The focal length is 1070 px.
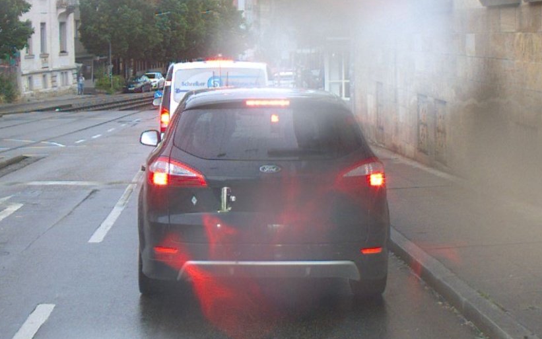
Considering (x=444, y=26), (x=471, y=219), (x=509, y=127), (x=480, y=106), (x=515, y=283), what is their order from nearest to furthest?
1. (x=515, y=283)
2. (x=471, y=219)
3. (x=509, y=127)
4. (x=480, y=106)
5. (x=444, y=26)

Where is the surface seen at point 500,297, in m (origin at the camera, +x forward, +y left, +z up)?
(7.05, -1.49, -0.78)

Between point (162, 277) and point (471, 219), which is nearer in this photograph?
point (162, 277)

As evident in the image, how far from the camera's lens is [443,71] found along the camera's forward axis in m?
16.7

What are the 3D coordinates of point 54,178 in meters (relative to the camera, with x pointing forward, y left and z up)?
(17.40, 3.54, -0.15)

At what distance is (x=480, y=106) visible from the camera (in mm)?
14469

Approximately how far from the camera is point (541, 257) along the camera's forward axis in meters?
8.49

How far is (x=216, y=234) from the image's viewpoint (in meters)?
6.95

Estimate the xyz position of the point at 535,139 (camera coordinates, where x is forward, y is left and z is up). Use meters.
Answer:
(12.28, -3.02, 0.34)

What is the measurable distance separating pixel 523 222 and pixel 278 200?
4166 millimetres

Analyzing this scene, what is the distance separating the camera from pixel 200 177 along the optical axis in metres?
7.02

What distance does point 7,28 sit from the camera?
2584 inches

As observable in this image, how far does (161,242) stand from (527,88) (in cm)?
646

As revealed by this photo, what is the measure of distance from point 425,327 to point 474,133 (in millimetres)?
8181

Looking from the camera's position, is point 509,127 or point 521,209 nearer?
point 521,209

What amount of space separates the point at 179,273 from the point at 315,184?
1.06 meters

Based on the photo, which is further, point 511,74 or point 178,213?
point 511,74

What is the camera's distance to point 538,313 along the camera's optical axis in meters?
6.70

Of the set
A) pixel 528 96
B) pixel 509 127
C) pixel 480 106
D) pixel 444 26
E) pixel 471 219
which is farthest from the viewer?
pixel 444 26

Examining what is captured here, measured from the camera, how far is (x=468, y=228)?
10.4 m

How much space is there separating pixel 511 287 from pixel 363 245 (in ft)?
3.60

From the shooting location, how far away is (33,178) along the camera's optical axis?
17637 millimetres

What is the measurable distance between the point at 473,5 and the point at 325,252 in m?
8.52
